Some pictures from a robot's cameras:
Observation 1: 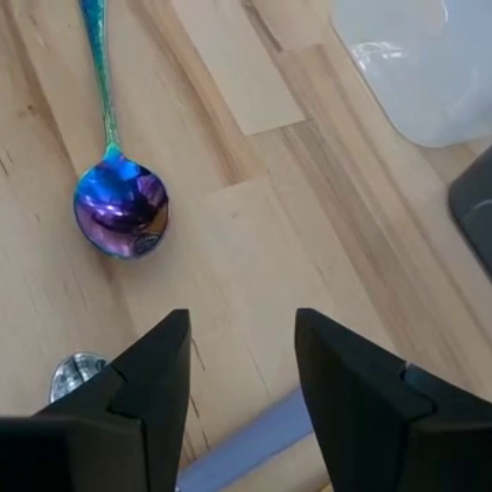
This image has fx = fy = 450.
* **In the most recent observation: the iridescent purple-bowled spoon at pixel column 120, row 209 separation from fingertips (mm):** 98
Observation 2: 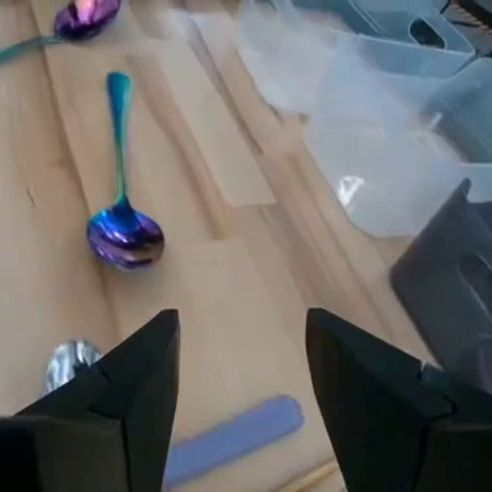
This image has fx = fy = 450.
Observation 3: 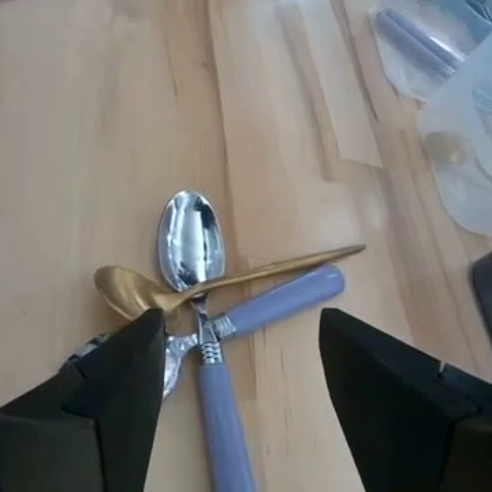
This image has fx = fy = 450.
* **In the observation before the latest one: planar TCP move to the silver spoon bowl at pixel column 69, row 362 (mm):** left 71 and down 59
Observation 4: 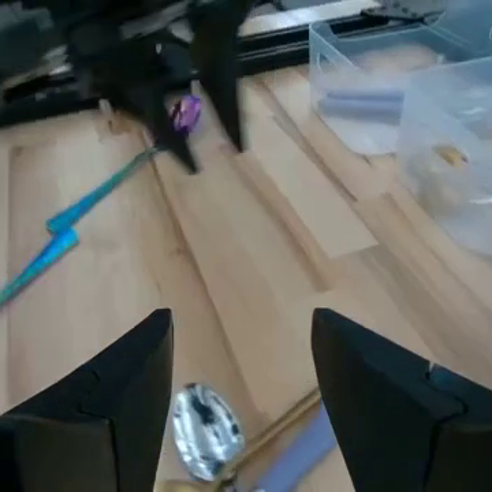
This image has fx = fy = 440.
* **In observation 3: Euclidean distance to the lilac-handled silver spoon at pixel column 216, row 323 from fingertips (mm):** 92
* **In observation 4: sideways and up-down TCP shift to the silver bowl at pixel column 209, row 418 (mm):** left 10 and down 112
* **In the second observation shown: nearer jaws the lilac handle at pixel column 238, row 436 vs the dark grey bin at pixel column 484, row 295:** lilac handle
